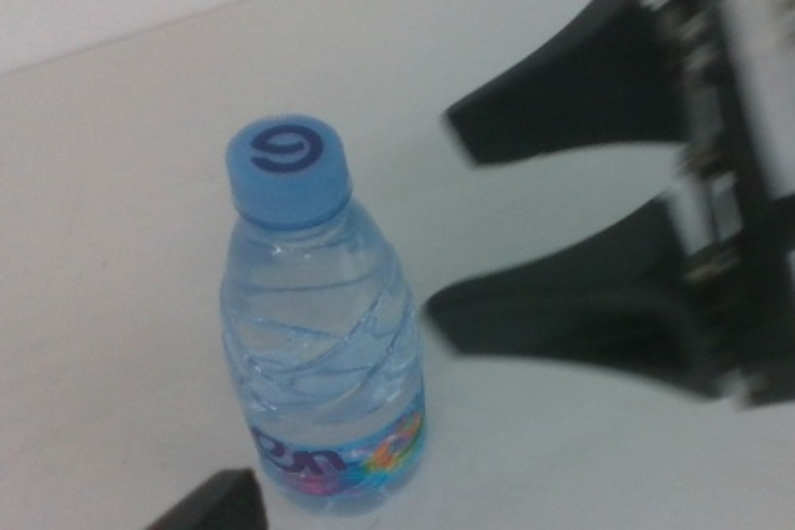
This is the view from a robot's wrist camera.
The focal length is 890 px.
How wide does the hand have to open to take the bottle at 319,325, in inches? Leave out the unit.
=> 2.4
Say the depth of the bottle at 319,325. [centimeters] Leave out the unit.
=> 26.9
